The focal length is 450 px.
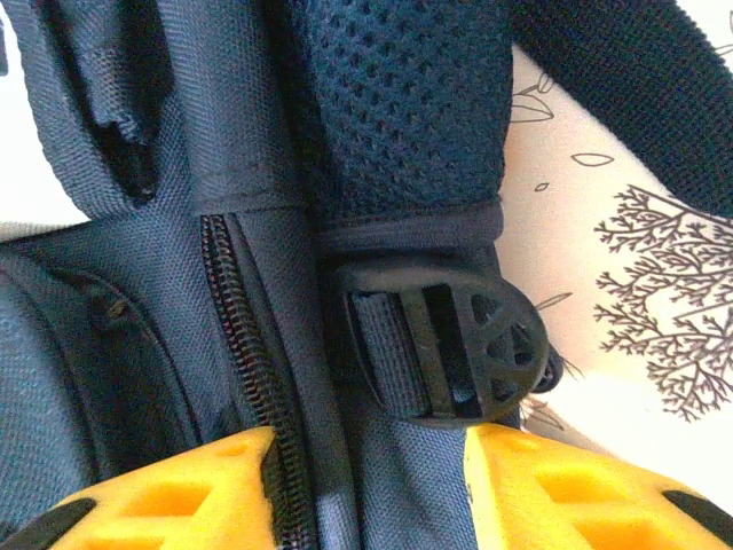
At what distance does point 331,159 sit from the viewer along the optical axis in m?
0.082

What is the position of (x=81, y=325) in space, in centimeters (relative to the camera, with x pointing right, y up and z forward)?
(-6.4, -1.1, 9.8)

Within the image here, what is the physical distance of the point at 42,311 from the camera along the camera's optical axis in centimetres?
9.1

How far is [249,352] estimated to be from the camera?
3.25 inches

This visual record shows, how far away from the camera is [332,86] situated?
3.06 inches

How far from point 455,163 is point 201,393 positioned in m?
0.074

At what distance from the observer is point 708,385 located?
0.089 meters

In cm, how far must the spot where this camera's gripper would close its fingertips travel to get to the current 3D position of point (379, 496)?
1.2

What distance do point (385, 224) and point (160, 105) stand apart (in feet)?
0.184

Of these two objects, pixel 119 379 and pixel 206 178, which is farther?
pixel 119 379

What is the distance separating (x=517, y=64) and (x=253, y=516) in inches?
3.94

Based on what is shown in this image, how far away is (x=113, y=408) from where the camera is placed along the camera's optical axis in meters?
0.098

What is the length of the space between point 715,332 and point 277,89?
96 millimetres

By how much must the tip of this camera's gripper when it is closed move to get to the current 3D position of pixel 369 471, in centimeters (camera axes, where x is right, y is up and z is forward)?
(-0.1, -0.6, 0.2)

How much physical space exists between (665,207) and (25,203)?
135 mm

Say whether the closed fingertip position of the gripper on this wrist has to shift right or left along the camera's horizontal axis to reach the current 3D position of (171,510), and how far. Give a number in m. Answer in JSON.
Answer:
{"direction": "left", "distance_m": 0.032}

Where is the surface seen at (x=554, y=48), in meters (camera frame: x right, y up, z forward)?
(0.038, 0.046, 0.091)

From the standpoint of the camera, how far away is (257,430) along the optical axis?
86 mm

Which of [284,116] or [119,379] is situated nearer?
[284,116]

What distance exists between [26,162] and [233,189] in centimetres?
5.4

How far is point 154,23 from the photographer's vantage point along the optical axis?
0.292 ft

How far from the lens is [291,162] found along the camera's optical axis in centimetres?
8.1

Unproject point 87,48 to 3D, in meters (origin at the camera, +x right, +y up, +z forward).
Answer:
(-0.055, 0.044, 0.086)
